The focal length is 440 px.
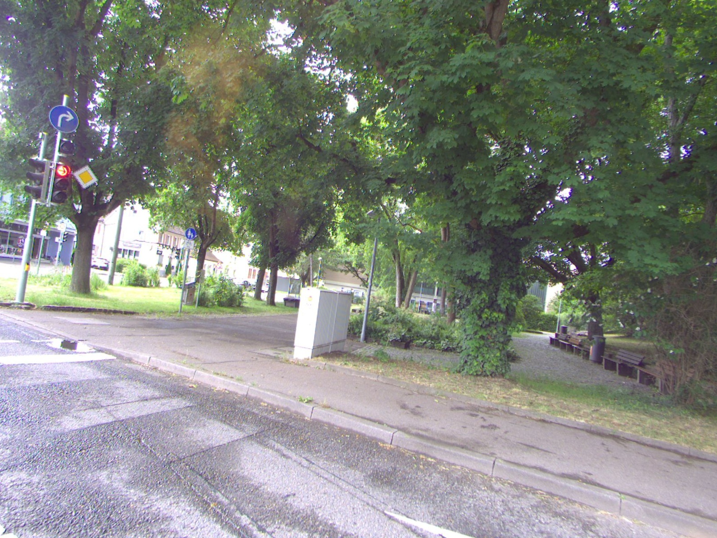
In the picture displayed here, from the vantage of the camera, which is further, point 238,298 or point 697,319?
point 238,298

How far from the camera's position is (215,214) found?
30.1 metres

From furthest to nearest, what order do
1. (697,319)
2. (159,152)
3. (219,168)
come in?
(159,152) > (219,168) > (697,319)

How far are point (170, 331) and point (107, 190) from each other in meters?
6.64

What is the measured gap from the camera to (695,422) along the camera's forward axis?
23.9 feet

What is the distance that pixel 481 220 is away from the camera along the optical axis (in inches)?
274

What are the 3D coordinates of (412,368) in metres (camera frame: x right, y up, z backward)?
(1.09, -1.93, -8.93)

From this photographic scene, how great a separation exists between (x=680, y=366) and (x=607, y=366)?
893 cm

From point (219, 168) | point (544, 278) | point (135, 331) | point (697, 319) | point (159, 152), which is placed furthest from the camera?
point (544, 278)

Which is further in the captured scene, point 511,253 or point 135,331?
point 135,331

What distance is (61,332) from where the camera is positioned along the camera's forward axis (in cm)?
796

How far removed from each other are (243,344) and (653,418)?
785cm

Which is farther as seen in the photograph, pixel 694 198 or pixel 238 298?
pixel 238 298

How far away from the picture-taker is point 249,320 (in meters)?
16.6

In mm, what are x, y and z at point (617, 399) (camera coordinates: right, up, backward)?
(4898, -2384, -8538)

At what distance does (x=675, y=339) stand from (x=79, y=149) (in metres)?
15.9

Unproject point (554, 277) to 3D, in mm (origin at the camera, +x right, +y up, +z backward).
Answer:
(13844, -606, -31906)

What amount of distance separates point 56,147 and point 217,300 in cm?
942

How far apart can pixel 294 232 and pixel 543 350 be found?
14570 millimetres

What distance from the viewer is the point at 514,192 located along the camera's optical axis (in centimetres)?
627

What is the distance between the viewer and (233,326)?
13635 millimetres

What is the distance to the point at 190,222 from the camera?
30.0 metres

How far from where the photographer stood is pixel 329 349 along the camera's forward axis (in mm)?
9284
